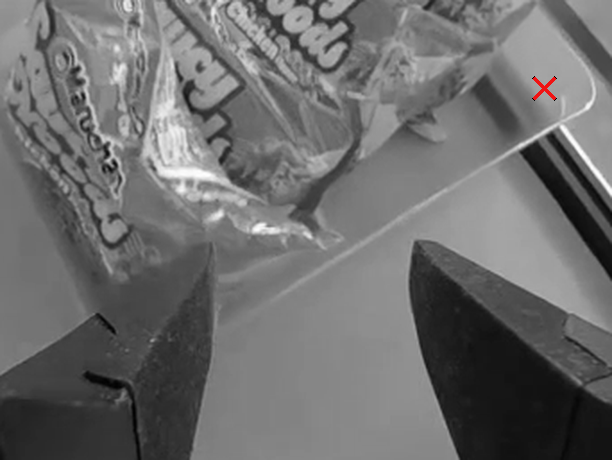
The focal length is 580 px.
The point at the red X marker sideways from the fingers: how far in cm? right: 13.3cm
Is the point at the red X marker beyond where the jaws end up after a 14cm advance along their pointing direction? yes
